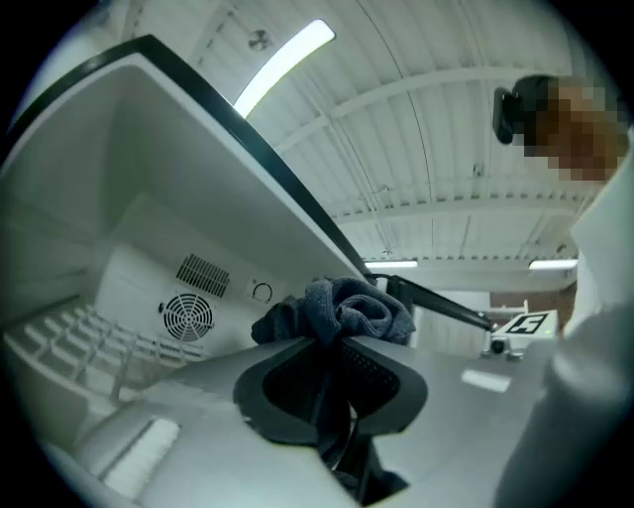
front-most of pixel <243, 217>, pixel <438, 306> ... pixel <243, 217>
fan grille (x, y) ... <186, 316>
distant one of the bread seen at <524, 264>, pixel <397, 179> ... Bread not found.
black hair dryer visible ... No.
